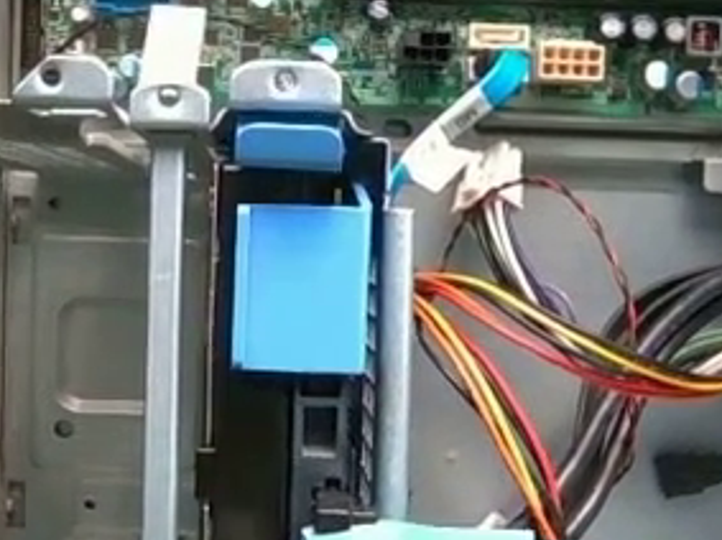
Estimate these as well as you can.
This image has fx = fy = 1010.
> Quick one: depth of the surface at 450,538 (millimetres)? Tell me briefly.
Approximately 153 mm.
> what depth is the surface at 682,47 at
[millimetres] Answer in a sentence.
The surface at 682,47 sits about 301 mm away.
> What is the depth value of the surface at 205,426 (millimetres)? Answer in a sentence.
I'd say 160 mm.
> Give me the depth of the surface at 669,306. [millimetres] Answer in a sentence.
I'd say 272 mm.
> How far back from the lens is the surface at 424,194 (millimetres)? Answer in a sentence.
The surface at 424,194 sits about 308 mm away.
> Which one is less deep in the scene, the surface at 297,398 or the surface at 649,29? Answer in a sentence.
The surface at 297,398 is the nearer one.
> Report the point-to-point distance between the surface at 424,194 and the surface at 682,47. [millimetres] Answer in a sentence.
I get 85 mm.
